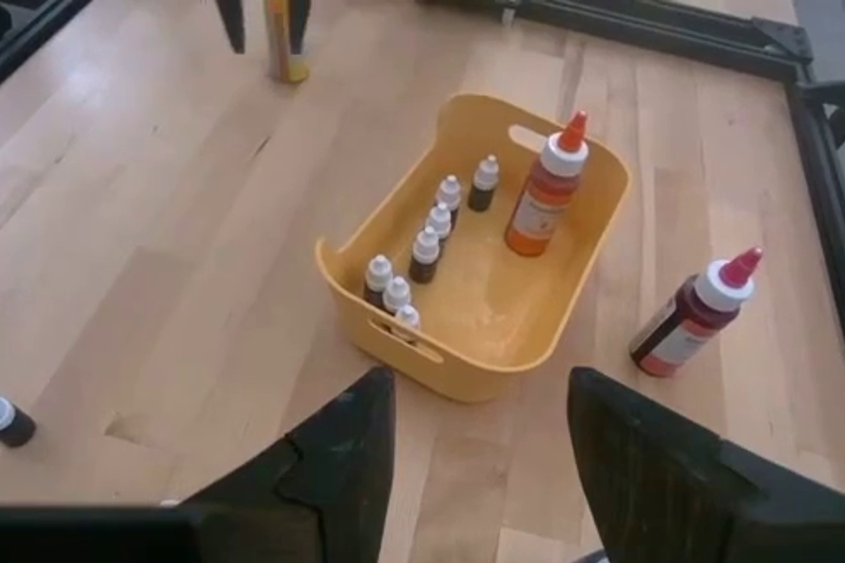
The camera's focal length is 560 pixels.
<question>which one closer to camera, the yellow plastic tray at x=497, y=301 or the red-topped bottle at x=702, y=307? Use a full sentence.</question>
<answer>Of the yellow plastic tray at x=497, y=301 and the red-topped bottle at x=702, y=307, the one in front from the camera's view is the red-topped bottle.</answer>
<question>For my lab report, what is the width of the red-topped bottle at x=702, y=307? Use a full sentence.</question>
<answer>The true width of the red-topped bottle at x=702, y=307 is 0.033 m.</answer>
